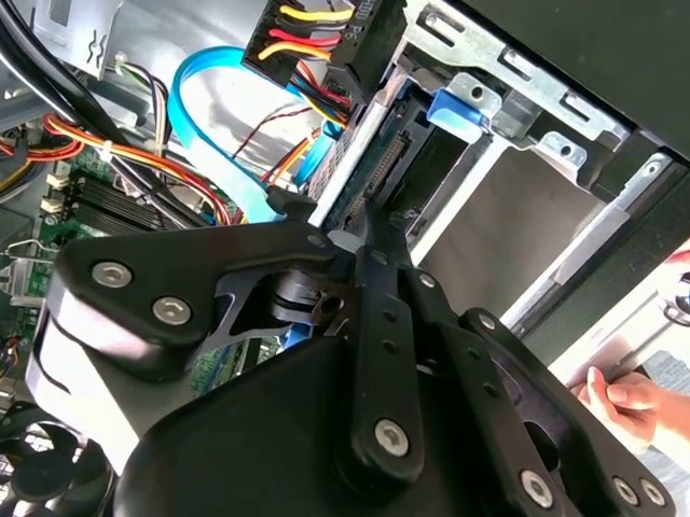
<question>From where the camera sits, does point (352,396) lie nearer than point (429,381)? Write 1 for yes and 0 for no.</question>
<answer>1</answer>
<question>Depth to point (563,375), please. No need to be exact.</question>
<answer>around 42 cm</answer>
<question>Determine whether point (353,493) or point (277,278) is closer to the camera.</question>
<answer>point (353,493)</answer>
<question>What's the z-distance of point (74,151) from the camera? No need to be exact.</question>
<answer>around 25 cm</answer>
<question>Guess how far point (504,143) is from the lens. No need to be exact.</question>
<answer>around 14 cm</answer>
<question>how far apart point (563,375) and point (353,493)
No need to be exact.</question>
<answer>around 42 cm</answer>
